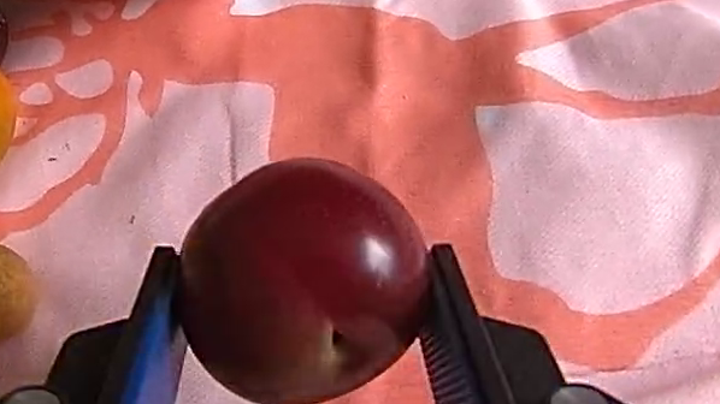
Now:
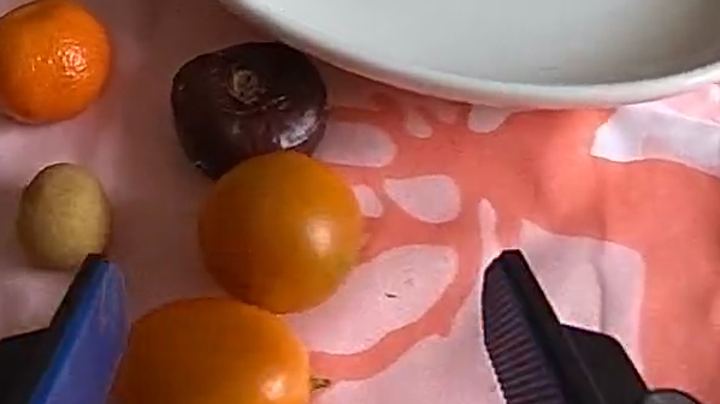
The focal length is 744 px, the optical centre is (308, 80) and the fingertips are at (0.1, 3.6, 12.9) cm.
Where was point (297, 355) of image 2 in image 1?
out of view
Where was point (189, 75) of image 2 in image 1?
out of view
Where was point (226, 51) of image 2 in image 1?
out of view
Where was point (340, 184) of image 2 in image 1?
out of view
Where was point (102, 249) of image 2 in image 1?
out of view
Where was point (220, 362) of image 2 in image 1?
out of view
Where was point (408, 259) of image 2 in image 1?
[67, 128]
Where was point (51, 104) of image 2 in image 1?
out of view
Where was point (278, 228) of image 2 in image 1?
out of view
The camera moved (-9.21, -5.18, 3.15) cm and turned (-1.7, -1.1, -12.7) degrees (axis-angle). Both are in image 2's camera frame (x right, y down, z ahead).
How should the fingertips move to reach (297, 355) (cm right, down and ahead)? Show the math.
Match in image 1: out of view, so can't triangulate
Estimated depth ≈ 14.5 cm
Right of the camera ≈ -0.2 cm
Down from the camera ≈ 5.6 cm
Offset = (right, down, depth) - fingertips = (-0.2, 5.6, 14.5) - (0.1, 3.6, 12.9) = (-0.3, 2.0, 1.6) cm
Between the fingers? no
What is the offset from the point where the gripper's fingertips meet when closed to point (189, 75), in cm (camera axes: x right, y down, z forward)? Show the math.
Match in image 1: out of view, so can't triangulate
Estimated depth ≈ 19.3 cm
Right of the camera = (x - centre x) * depth / focal length = (189 - 308) * 19.3 / 744 = -3.1 cm
Down from the camera = (y - centre y) * depth / focal length = (75 - 80) * 19.3 / 744 = -0.1 cm
Offset = (right, down, depth) - fingertips = (-3.1, -0.1, 19.3) - (0.1, 3.6, 12.9) = (-3.2, -3.7, 6.4) cm
Between the fingers? no
